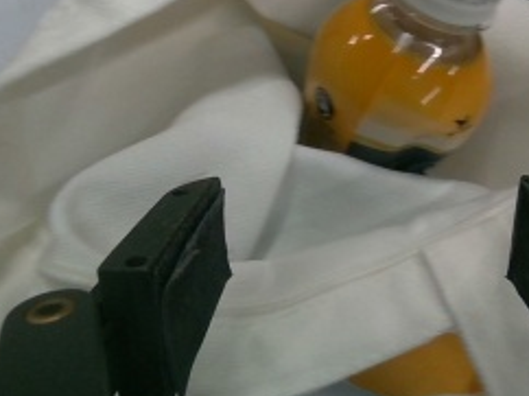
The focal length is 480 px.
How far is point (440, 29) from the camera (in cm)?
12.6
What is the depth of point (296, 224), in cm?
16.0
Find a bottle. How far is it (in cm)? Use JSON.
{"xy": [398, 68], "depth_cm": 13.2}
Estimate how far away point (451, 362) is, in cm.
17.2
